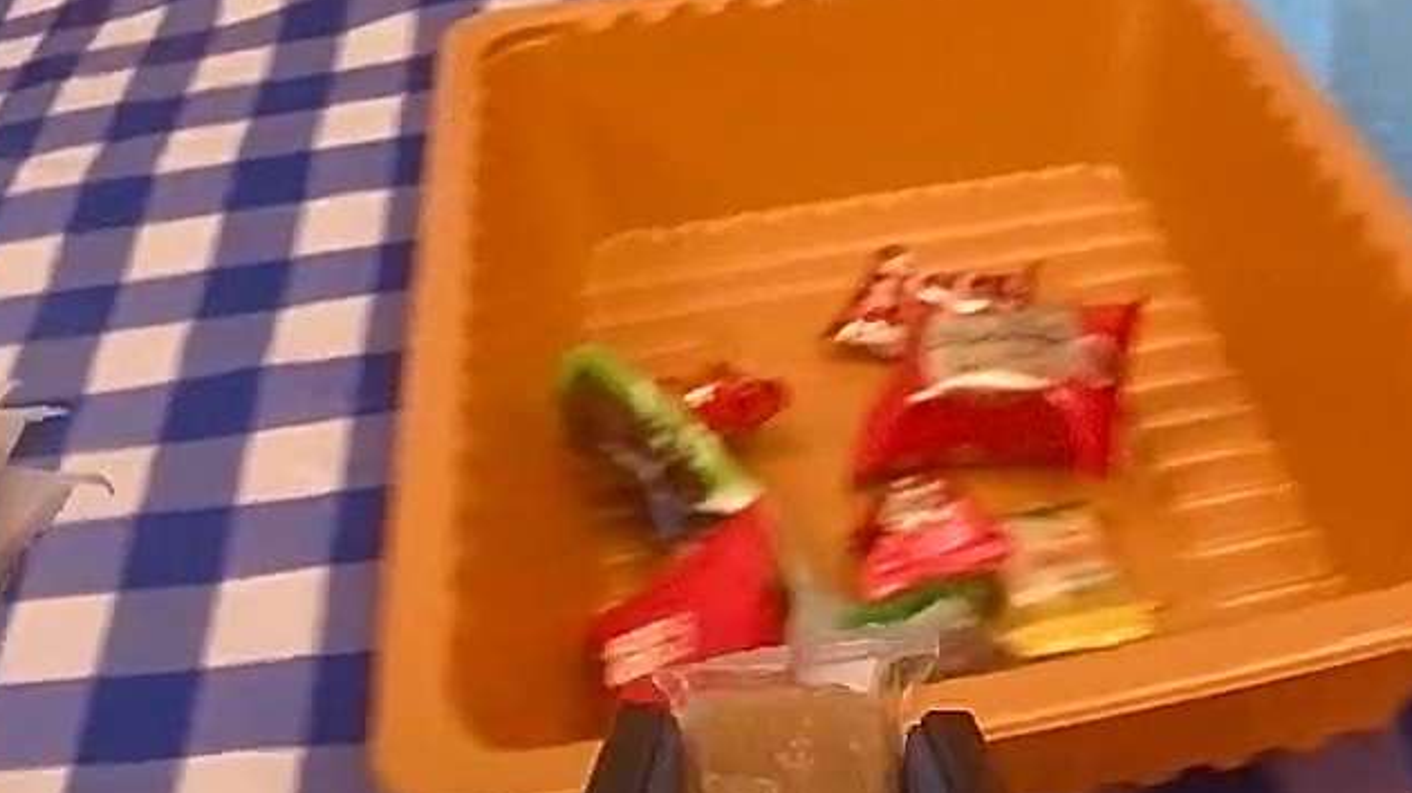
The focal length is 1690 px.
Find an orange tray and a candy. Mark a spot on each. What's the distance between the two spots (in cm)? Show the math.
Orange tray: pixel (1350, 482), depth ~ 34.6 cm
Candy: pixel (1000, 381), depth ~ 36.6 cm
Offset across the image ~ 7.7 cm
Depth offset = 36.6 - 34.6 = 2.0 cm
Straight-line distance = sqrt(offset across the image**2 + depth offset**2) = sqrt(7.7**2 + 2.0**2) = 8.0 cm
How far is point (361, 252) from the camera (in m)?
0.486
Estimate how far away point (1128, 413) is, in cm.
39.6
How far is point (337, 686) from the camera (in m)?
0.353
